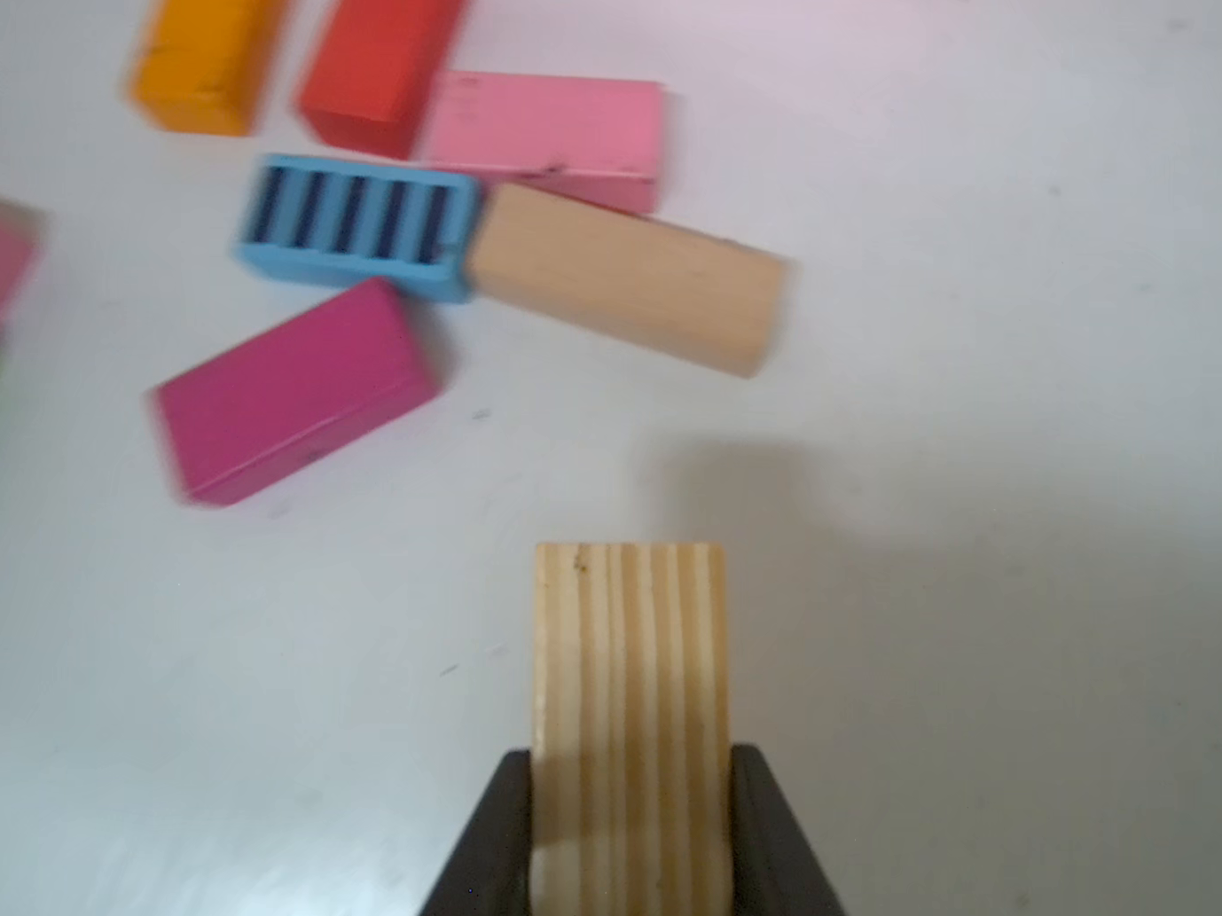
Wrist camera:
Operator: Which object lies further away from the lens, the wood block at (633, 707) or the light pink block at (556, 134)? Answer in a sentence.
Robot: Of the wood block at (633, 707) and the light pink block at (556, 134), the camera is farther from the light pink block.
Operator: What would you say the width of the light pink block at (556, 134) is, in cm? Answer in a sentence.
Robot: The span of the light pink block at (556, 134) from edge to edge is 3.0 cm.
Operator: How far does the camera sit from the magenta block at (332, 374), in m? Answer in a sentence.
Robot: The magenta block at (332, 374) appears at a camera distance of 0.139 m.
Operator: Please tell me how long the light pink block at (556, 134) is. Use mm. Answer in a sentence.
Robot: The longest measurement of the light pink block at (556, 134) is around 61 mm.
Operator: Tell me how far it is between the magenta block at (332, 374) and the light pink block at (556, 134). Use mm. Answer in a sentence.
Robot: Measured in 3D, the distance from the magenta block at (332, 374) to the light pink block at (556, 134) is 80 mm.
